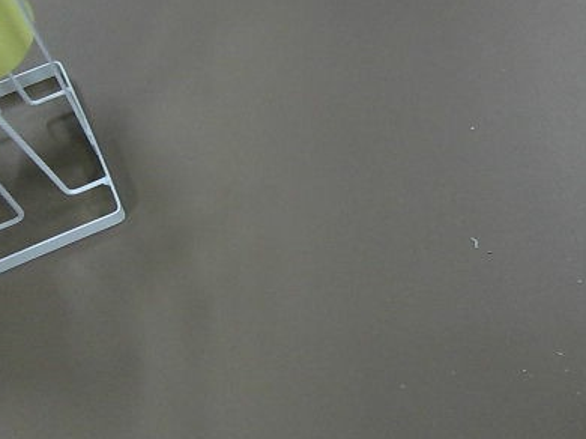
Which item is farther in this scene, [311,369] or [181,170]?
[181,170]

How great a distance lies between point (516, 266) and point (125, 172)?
264 mm

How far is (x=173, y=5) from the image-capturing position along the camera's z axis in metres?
0.530

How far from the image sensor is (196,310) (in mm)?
435

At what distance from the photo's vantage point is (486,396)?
1.356ft

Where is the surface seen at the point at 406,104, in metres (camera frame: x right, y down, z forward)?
(0.081, -0.082, 0.495)

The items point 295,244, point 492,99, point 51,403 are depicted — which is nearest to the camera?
point 51,403

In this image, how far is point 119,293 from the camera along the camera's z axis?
0.438 meters

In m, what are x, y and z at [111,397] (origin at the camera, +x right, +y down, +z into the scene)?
(-0.105, 0.103, 0.413)

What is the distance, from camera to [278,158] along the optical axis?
477mm

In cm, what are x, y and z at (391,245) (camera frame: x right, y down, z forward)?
(6.4, 1.7, 45.2)

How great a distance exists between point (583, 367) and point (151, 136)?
12.47 inches

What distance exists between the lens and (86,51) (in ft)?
1.679

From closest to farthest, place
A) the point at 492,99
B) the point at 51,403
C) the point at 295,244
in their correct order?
the point at 51,403
the point at 295,244
the point at 492,99

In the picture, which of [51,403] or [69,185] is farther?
[69,185]

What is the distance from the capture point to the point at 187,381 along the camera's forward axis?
417 mm

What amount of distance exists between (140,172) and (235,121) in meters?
0.074

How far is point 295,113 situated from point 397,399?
20.6 centimetres

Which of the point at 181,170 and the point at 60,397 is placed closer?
the point at 60,397

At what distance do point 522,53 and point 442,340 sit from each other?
0.756ft

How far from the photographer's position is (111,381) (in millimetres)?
417

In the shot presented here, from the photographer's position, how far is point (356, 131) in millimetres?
486

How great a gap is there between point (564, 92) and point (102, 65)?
0.335 m
